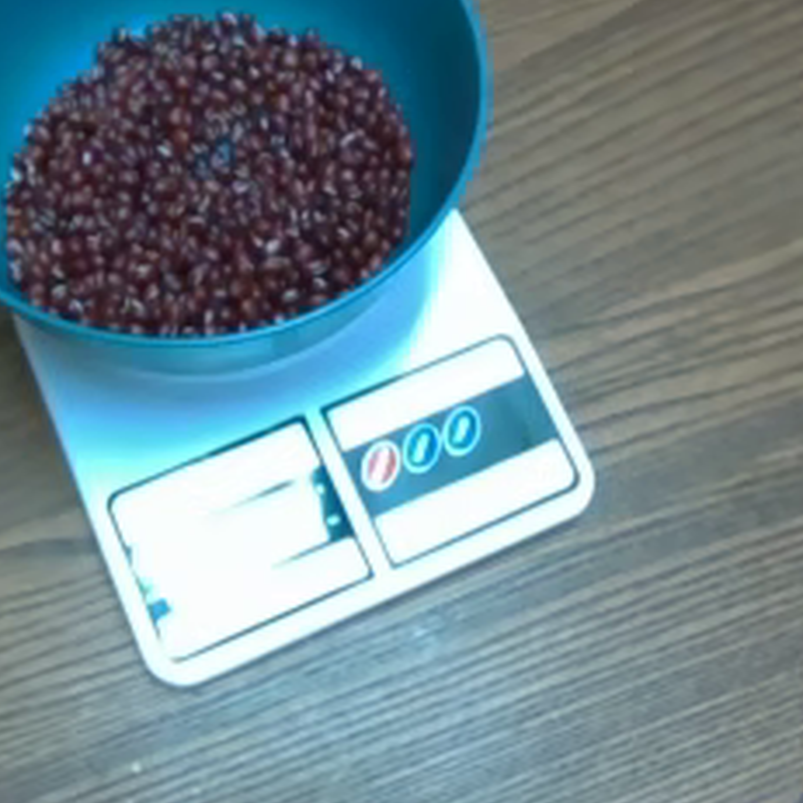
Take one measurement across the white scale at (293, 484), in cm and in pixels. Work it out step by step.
Actual size ≈ 15.1 cm
Edges: (88, 511), (528, 348)
Size in the image = √((528 - 88)² + (511 - 348)²) = 469 px
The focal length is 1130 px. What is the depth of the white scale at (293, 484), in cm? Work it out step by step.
Distance from the camera = focal length × actual size / size in the image = 1130 × 15.1 / 469 = 36.4 cm
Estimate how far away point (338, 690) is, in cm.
35.0
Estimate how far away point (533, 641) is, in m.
0.356
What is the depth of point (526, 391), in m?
0.367
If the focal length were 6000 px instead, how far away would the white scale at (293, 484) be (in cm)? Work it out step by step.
Distance from the camera = focal length × actual size / size in the image = 6000 × 15.1 / 469 = 193.2 cm
